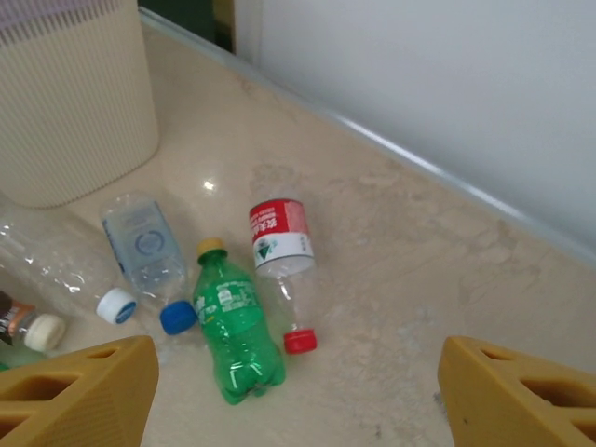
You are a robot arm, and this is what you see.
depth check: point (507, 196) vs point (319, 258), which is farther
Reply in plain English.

That's point (507, 196).

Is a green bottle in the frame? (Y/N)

Y.

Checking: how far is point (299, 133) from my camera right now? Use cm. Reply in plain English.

Point (299, 133) sits about 55.7 cm away.

